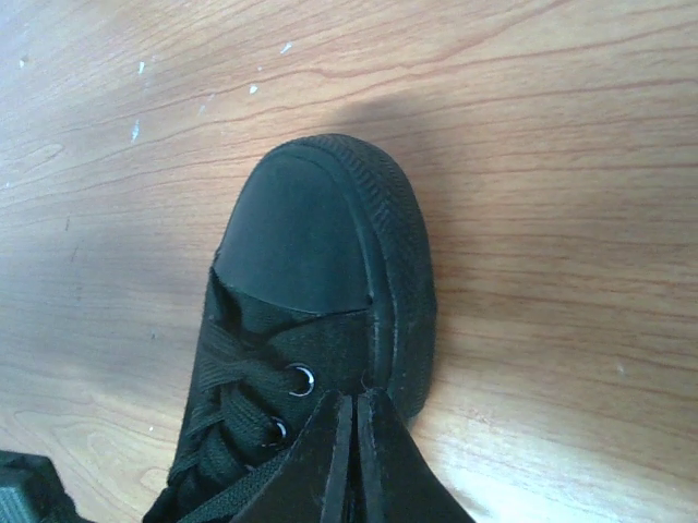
(1) Compute the depth of point column 471, row 313 in camera coordinates.
A: 9.4cm
B: 13.4cm
C: 19.0cm
Solution: B: 13.4cm
(2) How far apart, point to point, are point column 431, row 133 and point column 261, row 410?
A: 6.3cm
B: 10.3cm
Solution: B: 10.3cm
(3) Estimate the distance that separates point column 484, row 279 and point column 100, row 462.
A: 5.7cm
B: 2.7cm
C: 11.9cm
D: 25.1cm
Solution: D: 25.1cm
(4) Where along the depth axis is point column 431, row 133, counting from the camera?
A: 14.6cm
B: 22.5cm
Solution: A: 14.6cm
(5) Checking: how far is point column 184, row 63 from my camera right now?
A: 23.1cm
B: 8.2cm
C: 13.8cm
D: 4.9cm
Solution: A: 23.1cm
(6) What depth does the camera see point column 484, row 279 at?
A: 6.0cm
B: 19.5cm
C: 8.9cm
D: 13.2cm
Solution: D: 13.2cm
(7) I want to know how far point column 261, row 410 is from the camera.
A: 11.5cm
B: 7.7cm
Solution: A: 11.5cm
(8) Find the depth of point column 204, row 423.
A: 17.9cm
B: 12.5cm
Solution: B: 12.5cm
